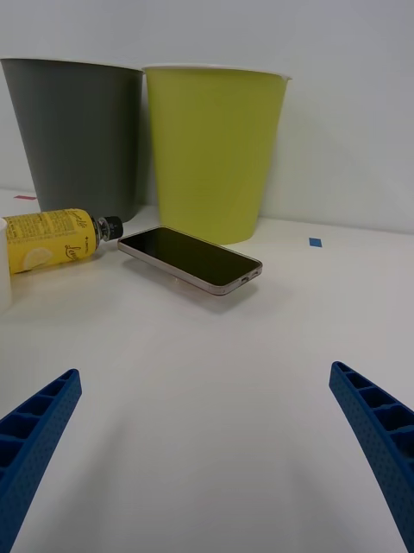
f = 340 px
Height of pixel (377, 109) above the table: 20 centimetres.
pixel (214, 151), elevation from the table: 13 centimetres.
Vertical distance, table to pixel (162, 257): 4 centimetres.
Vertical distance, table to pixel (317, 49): 28 centimetres.
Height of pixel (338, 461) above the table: 0 centimetres.
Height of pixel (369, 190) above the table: 7 centimetres.
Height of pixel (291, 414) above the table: 0 centimetres.
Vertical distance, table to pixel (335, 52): 27 centimetres.
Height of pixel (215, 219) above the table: 4 centimetres.
